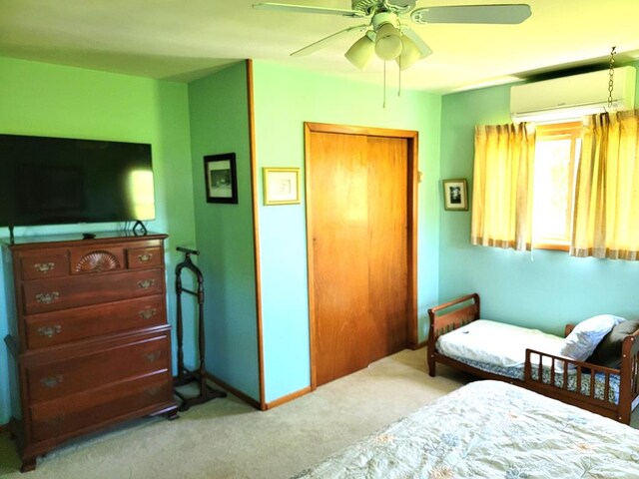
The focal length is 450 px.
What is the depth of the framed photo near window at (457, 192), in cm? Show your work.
Edge pixels: (455, 178), (455, 210)
Physical size ≈ 30.8 cm
Size in pixels = 210 - 178 = 32 px
Distance from the camera = focal length × physical size / size in pixels = 450 × 30.8 / 32 = 433.1 cm
